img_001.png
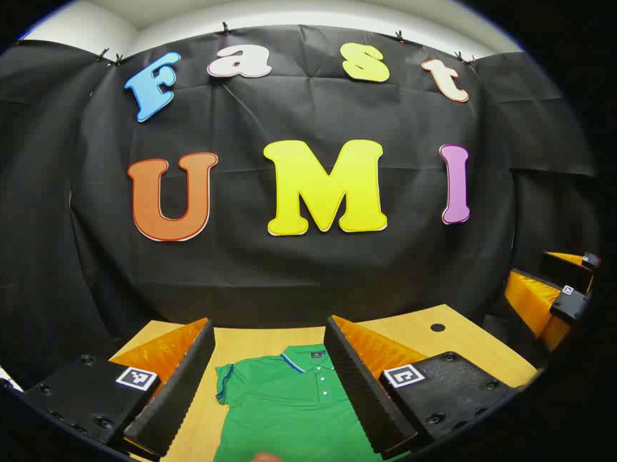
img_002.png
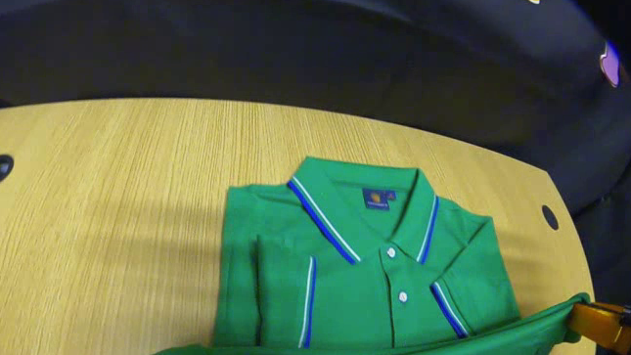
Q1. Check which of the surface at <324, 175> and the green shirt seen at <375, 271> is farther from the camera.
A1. The surface at <324, 175>

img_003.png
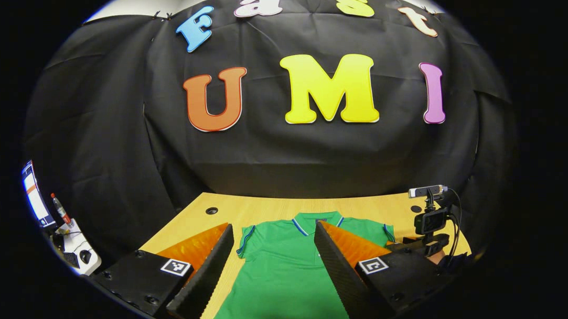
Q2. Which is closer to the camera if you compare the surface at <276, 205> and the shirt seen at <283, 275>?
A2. The shirt seen at <283, 275>

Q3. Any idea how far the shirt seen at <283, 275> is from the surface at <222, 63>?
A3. 0.870 meters

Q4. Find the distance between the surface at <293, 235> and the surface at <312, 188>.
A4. 0.258 meters

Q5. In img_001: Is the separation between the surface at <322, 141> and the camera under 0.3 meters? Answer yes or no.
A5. No

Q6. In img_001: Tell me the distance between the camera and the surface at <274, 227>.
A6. 0.620 meters

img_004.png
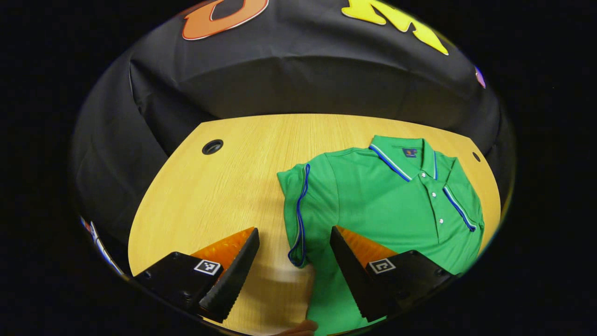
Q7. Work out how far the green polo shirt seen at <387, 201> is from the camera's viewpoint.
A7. 0.176 meters

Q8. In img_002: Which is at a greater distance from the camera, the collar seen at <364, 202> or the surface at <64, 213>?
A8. The collar seen at <364, 202>

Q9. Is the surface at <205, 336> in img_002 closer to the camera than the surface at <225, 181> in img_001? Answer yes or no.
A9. Yes

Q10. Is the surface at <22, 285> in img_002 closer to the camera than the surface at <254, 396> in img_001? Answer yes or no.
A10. Yes

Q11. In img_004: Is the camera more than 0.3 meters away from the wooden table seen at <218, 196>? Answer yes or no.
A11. No

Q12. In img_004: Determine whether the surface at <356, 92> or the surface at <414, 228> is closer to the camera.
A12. The surface at <414, 228>

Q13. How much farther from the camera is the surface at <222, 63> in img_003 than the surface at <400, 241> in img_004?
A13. 0.439 meters

